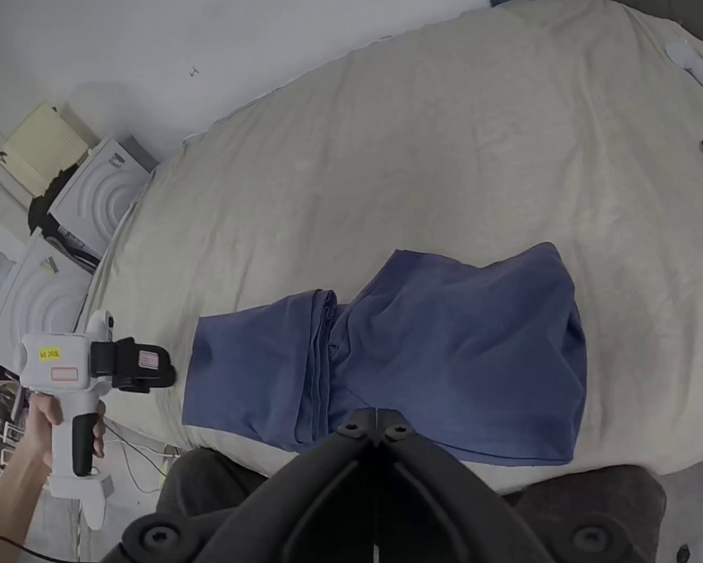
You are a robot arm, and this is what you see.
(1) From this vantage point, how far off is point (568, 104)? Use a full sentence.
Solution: Point (568, 104) lies at roughly 30.5 centimetres from the camera.
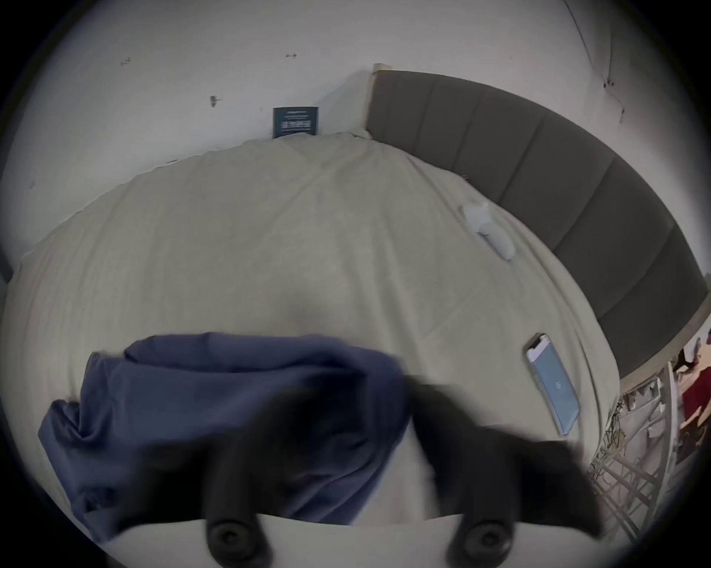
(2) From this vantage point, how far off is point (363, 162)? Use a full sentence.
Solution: Point (363, 162) lies at roughly 34.0 centimetres from the camera.
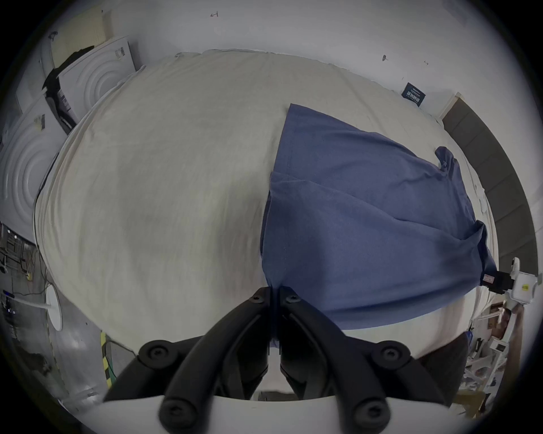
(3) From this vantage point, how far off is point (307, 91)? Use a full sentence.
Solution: Point (307, 91) lies at roughly 31.4 centimetres from the camera.
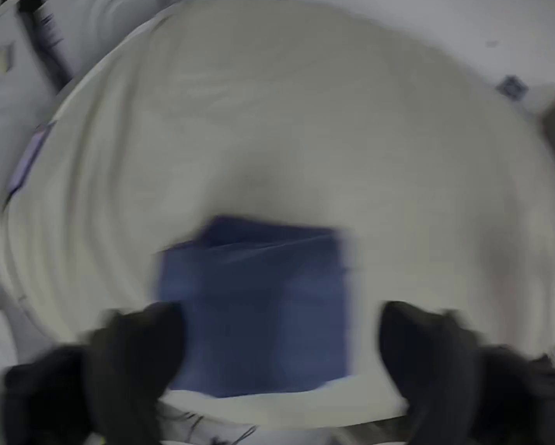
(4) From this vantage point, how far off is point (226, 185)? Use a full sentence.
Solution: Point (226, 185) lies at roughly 32.4 centimetres from the camera.
